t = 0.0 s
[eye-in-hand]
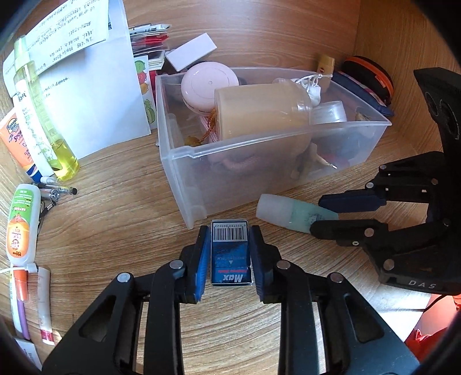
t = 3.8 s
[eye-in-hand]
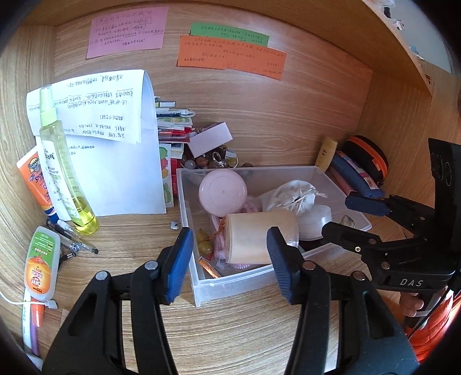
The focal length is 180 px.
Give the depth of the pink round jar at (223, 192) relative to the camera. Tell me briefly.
About 8.6 in.
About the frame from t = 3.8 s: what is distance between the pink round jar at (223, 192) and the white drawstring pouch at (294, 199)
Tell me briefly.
They're about 4.0 in apart.
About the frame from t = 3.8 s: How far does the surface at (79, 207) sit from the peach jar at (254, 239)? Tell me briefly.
~9.1 in
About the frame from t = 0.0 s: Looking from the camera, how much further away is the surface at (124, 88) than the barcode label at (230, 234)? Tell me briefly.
Around 1.6 in, I think.
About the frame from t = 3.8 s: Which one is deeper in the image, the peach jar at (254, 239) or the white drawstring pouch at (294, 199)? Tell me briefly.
That's the white drawstring pouch.
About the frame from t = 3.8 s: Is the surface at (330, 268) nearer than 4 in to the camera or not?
no
